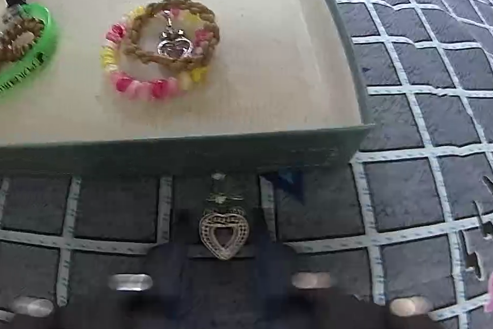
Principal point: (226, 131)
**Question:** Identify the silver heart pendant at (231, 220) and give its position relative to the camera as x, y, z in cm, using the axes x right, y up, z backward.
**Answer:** (0.5, -3.3, -12.8)

